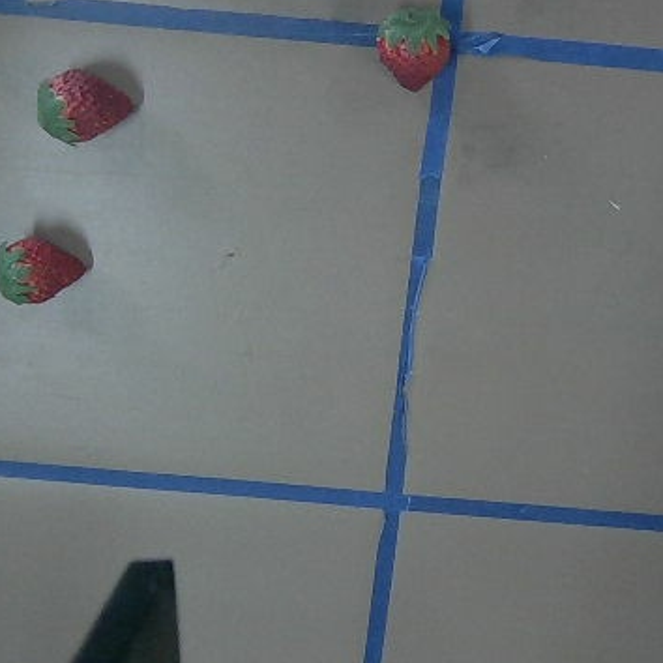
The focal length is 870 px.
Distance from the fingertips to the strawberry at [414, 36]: 25.1 centimeters.
